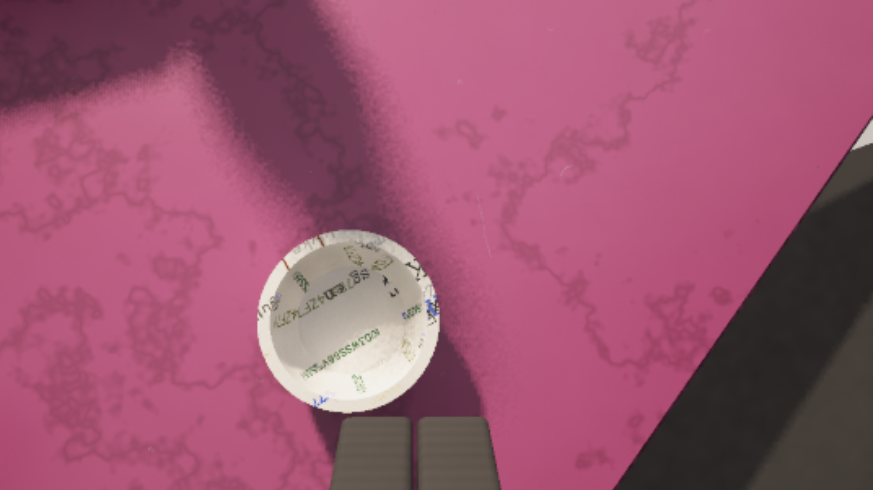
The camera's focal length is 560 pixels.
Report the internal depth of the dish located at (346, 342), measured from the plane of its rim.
roughly 2 cm
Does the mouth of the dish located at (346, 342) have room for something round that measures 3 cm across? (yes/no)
yes
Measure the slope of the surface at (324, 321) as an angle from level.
roughly 0°
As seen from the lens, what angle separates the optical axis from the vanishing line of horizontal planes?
roughly 80°
